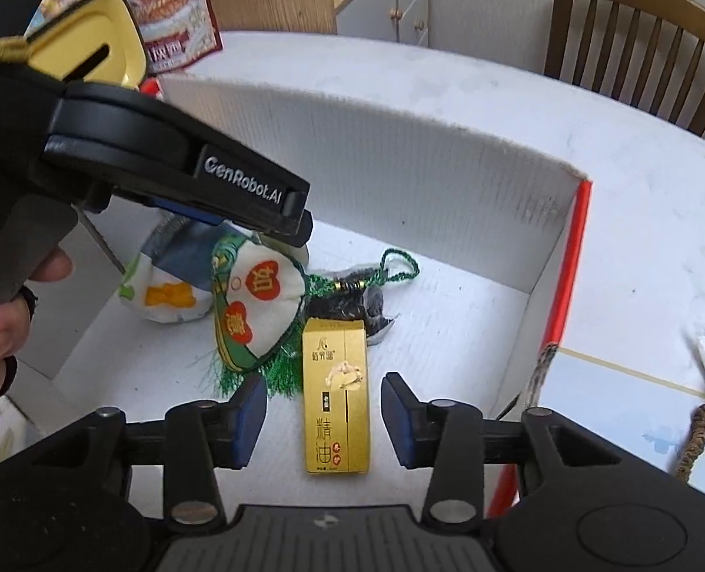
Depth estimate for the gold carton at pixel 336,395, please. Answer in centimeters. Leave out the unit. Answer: 20.2
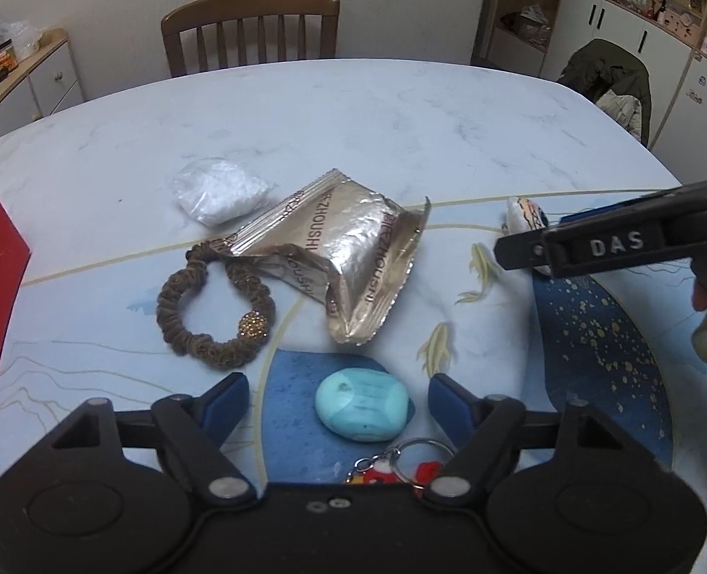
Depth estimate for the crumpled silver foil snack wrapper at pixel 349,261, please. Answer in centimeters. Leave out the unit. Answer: 16.6
